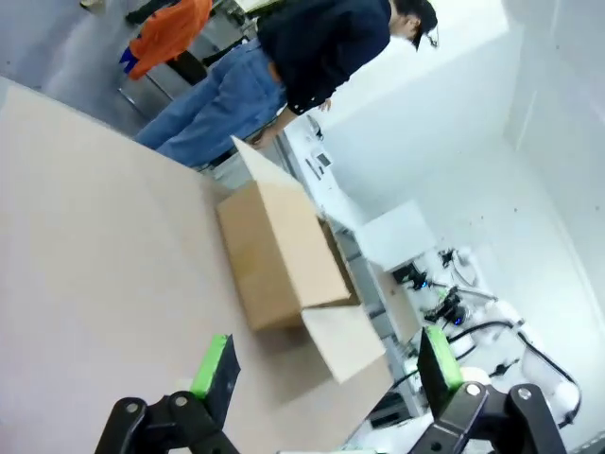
Tell me how far it is between pixel 35,303 and pixel 345,107.
A: 0.541 meters B: 0.867 meters C: 1.392 meters D: 2.233 meters
D
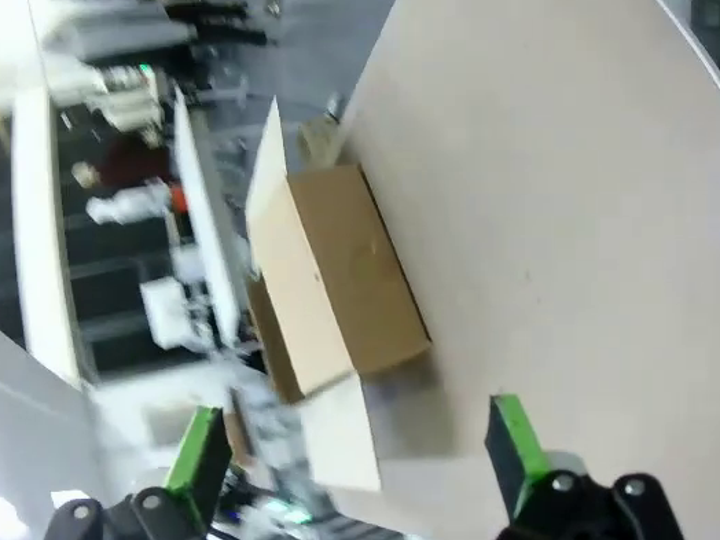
Tell me how far it is between pixel 550,488 and pixel 698,177.
A: 0.140 meters B: 0.075 meters C: 0.040 meters D: 0.261 meters
D
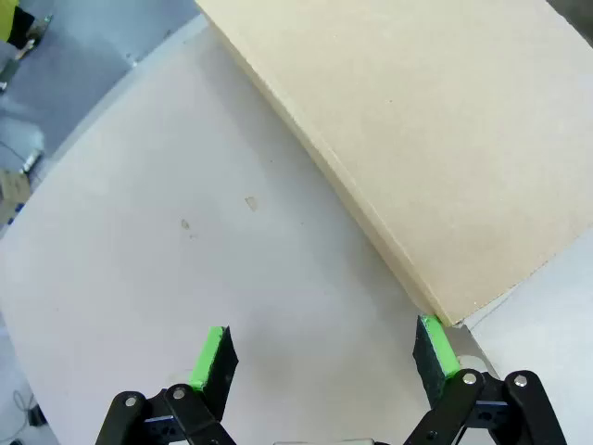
Tell me how far it is between pixel 562,211 and pixel 399,84.
A: 0.053 meters B: 0.030 meters C: 0.163 meters D: 0.093 meters
D
